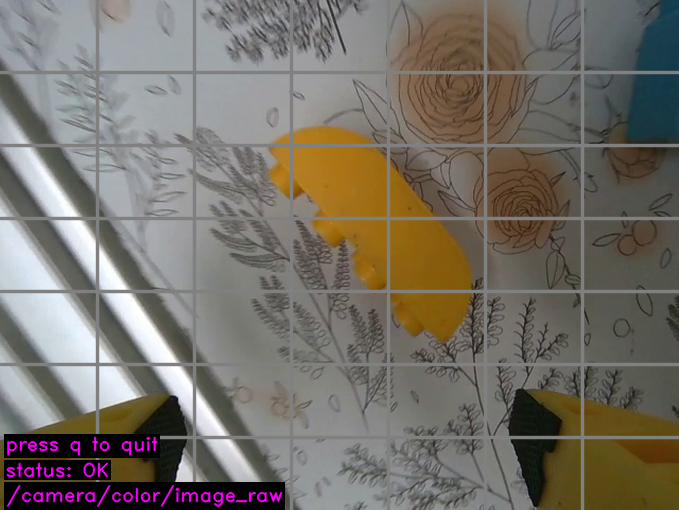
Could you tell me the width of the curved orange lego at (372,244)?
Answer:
Roughly 0.7 inches
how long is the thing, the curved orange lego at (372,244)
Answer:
Roughly 2.4 inches
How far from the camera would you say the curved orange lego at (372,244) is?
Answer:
Roughly 3.9 inches
